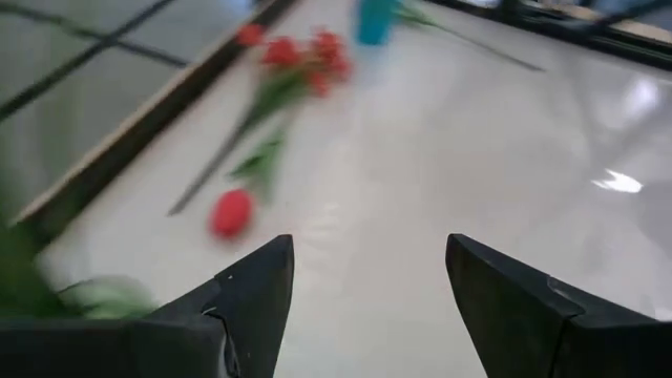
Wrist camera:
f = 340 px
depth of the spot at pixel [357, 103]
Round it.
roughly 18 inches

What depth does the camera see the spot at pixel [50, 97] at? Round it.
roughly 59 inches

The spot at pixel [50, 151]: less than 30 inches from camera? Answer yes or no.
no

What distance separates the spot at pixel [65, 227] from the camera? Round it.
roughly 12 inches

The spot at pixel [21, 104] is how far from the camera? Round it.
roughly 57 inches

